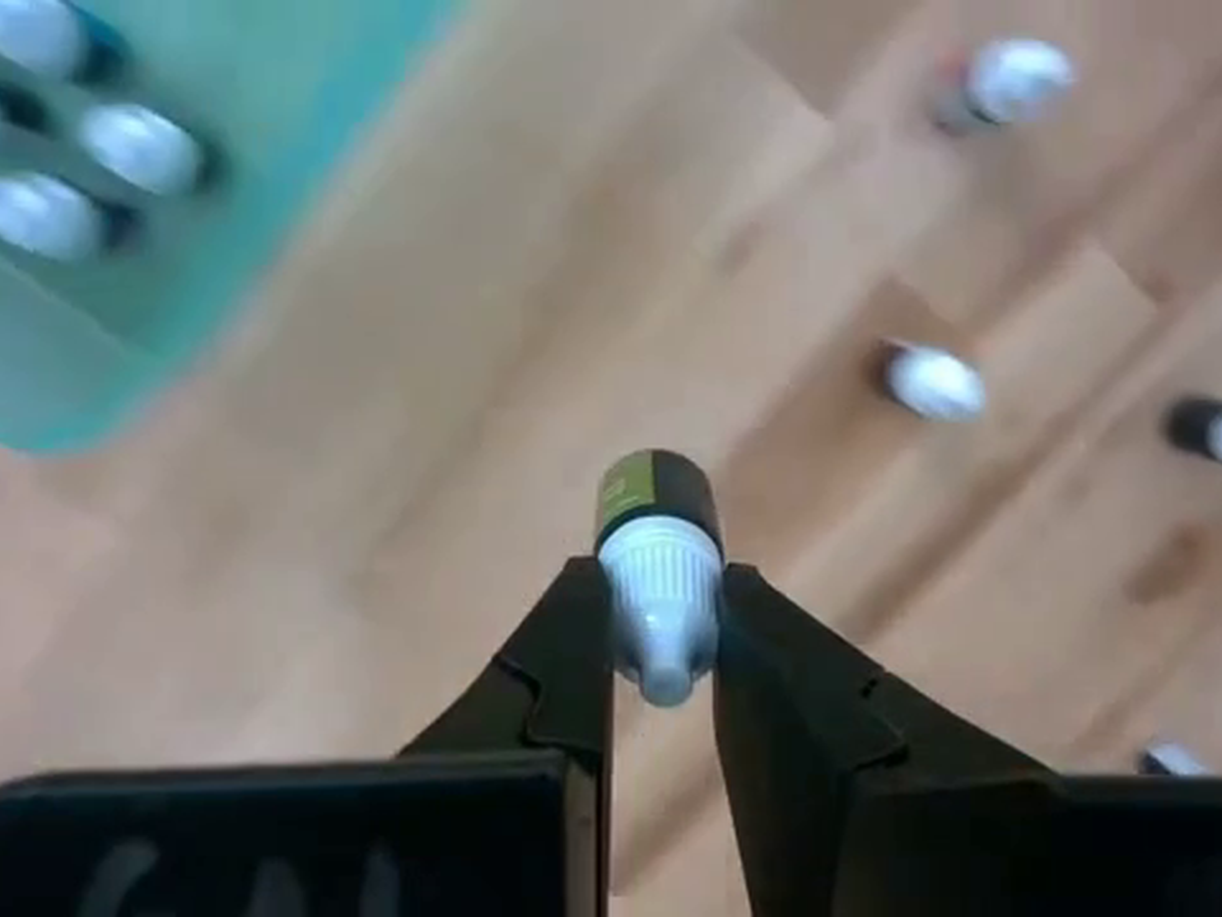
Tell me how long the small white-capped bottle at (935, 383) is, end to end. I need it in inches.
1.2
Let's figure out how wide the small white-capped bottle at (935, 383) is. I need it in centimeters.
1.9
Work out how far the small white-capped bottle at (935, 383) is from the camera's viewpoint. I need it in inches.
9.0
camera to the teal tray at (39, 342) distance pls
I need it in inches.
9.6
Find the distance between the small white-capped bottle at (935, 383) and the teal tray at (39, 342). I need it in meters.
0.262
